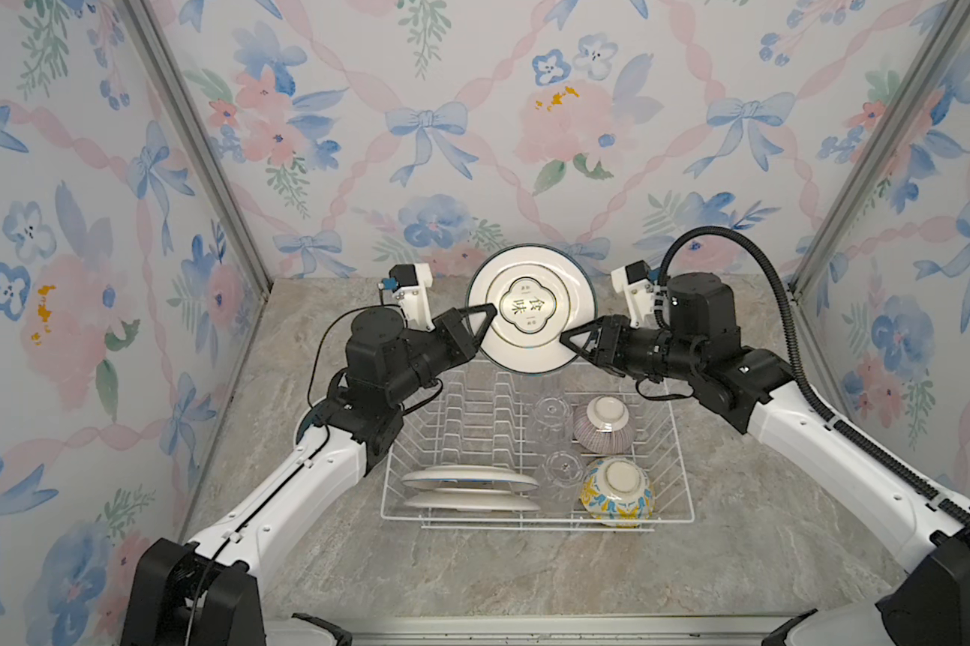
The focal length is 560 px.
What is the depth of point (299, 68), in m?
0.900
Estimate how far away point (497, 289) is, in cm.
76.5
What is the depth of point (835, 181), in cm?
105.3
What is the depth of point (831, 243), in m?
1.124
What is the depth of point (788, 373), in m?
0.566
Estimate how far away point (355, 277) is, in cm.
124.0
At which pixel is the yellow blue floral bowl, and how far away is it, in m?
(616, 491), 0.854 m
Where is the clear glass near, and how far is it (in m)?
(551, 478), 0.818 m
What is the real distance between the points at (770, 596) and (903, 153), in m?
0.764
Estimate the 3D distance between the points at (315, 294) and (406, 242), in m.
0.232
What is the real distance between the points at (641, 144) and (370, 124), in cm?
48.1
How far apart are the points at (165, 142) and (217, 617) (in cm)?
80.8
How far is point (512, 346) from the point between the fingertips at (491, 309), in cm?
5.9
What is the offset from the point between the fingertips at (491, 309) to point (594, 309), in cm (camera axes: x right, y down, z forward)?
14.0, 0.0, -0.8
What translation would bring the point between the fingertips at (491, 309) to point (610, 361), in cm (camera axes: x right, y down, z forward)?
14.2, 6.9, -10.3
